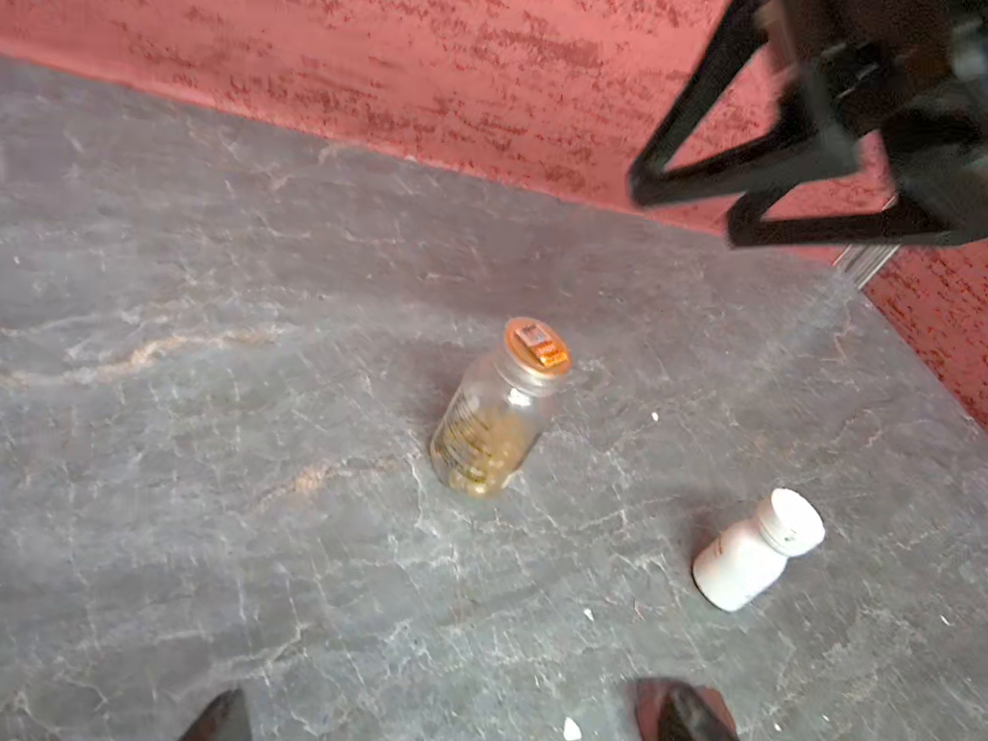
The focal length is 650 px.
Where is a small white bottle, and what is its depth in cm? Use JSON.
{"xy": [738, 567], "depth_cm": 36.6}
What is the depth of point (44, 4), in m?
0.499
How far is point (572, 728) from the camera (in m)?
0.303
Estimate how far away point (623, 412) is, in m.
0.479
